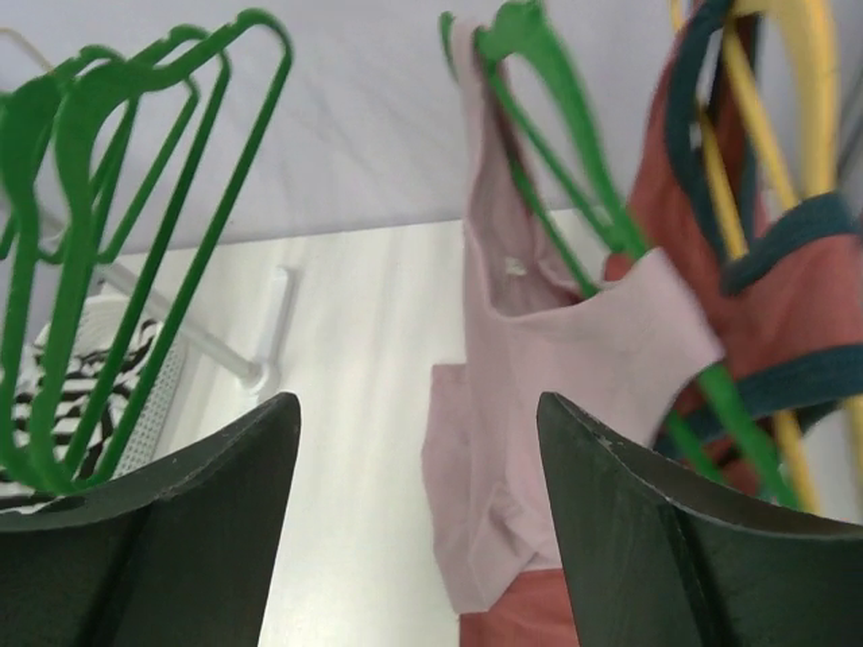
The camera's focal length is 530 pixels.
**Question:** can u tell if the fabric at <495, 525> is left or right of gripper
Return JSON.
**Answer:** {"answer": "right"}

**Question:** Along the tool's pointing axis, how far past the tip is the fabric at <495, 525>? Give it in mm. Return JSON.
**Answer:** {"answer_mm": 97}

